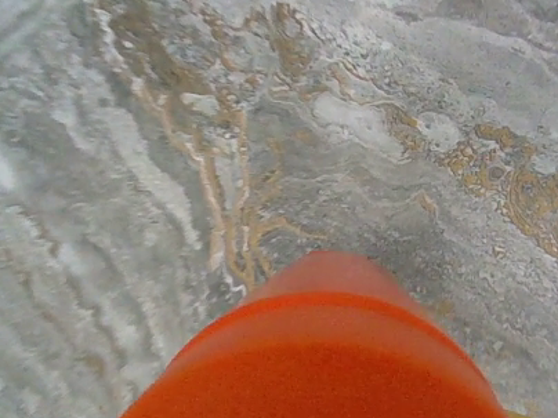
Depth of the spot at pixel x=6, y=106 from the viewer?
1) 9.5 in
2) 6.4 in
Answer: 1)
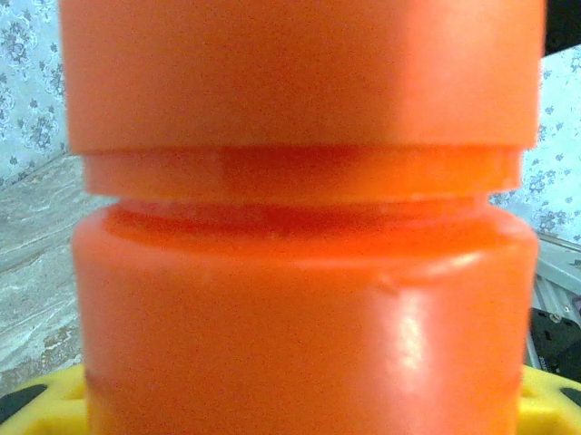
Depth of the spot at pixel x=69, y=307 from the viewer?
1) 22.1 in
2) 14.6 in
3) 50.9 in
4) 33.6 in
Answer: 2)
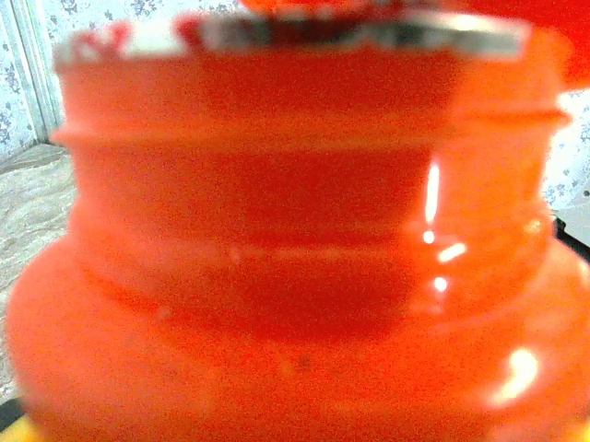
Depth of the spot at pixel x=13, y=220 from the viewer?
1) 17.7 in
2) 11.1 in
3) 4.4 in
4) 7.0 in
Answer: 1)
